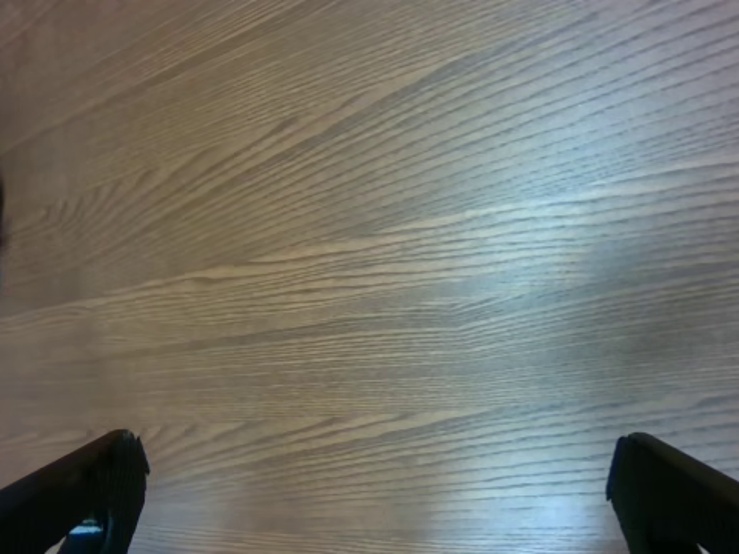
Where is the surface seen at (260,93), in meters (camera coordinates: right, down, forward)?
(-0.103, -0.175, 0.474)

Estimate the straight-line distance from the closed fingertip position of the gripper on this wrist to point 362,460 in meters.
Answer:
0.399

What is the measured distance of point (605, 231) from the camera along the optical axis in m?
0.362

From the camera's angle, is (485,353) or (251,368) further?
(251,368)

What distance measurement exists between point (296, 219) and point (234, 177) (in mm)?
82

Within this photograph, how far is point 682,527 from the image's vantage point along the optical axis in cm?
7.5

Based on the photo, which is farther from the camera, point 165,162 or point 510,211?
point 165,162

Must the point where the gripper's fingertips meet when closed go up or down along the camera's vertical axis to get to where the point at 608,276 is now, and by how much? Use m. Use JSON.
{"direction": "up", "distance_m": 0.035}

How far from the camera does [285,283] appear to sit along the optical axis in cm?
48.4

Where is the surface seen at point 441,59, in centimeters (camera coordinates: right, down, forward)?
(5.8, -17.6, 40.0)

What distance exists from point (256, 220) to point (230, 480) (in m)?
0.283

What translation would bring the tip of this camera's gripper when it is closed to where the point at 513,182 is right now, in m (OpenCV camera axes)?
(0.111, -0.108, 0.291)

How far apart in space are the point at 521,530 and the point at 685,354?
0.639 ft

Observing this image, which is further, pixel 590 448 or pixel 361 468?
pixel 361 468

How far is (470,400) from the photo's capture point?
1.373 feet

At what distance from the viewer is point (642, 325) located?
0.358 m

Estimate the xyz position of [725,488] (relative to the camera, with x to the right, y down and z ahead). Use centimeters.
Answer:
(4.9, 2.9, 6.7)

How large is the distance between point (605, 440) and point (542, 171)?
21.1 centimetres

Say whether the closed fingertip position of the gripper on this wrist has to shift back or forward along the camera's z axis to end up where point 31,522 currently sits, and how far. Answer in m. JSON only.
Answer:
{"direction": "back", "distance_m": 0.029}

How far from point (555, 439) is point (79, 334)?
55.6 centimetres

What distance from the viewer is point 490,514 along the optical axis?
0.422 meters

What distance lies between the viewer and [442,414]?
43.1 cm

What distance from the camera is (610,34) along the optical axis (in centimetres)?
34.8

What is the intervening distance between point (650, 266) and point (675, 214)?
4.0 centimetres

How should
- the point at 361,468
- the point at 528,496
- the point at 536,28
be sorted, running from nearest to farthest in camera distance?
the point at 536,28 → the point at 528,496 → the point at 361,468

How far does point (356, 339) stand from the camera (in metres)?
0.458

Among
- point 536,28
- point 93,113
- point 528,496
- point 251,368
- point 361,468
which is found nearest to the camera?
point 536,28
